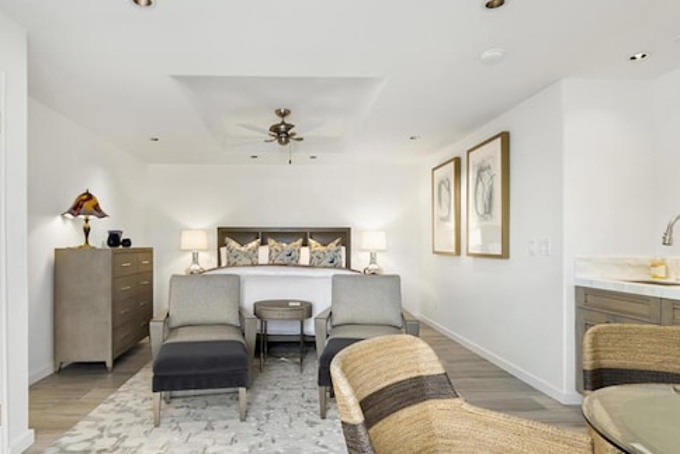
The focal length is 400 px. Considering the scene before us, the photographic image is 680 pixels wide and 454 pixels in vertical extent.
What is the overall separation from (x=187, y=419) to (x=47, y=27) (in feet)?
8.40

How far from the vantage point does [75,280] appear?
3.48 meters

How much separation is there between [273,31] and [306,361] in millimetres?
2993

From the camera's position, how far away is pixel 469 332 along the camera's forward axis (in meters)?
4.69

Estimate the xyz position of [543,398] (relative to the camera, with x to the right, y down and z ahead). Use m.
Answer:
(1.55, 1.33, 3.19)

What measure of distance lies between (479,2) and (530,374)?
288cm

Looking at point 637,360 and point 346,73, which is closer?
point 637,360

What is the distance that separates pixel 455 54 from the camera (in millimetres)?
2763

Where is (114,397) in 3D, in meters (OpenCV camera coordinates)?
(-1.76, 1.32, 2.90)

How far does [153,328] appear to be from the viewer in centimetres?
280

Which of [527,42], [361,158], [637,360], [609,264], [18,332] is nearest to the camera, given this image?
[637,360]

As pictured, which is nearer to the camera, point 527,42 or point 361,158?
point 527,42

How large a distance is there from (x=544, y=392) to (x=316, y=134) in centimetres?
396

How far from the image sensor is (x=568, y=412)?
292cm

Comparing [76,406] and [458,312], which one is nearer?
[76,406]

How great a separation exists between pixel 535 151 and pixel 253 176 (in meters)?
4.21

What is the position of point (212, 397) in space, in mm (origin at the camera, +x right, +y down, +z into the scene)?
(-1000, 1332, 2989)

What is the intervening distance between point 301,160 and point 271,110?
1.79 m

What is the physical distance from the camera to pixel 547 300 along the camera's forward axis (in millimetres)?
3372

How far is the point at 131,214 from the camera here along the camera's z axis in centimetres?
555

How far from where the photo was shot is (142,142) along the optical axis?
4835 millimetres

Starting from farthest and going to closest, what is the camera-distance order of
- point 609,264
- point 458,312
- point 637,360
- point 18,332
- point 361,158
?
1. point 361,158
2. point 458,312
3. point 609,264
4. point 18,332
5. point 637,360

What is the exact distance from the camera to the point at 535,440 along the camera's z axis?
3.71 ft
